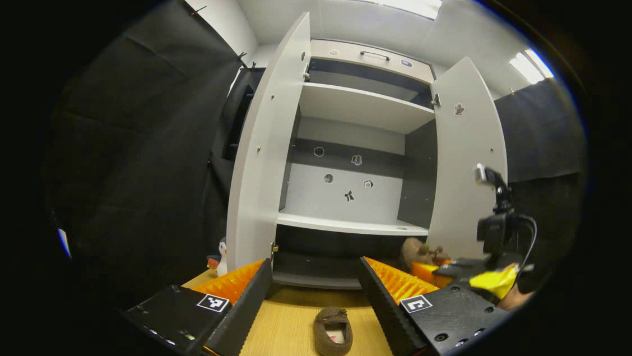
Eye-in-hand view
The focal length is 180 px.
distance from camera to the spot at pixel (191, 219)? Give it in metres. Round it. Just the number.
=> 0.89
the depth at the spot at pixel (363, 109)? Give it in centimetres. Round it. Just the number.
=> 61
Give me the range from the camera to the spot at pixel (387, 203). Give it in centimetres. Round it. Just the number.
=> 76
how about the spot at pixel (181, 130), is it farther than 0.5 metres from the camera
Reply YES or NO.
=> YES.
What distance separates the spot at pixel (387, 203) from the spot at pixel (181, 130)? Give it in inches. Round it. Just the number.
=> 46
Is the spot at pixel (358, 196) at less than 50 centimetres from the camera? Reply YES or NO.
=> NO.
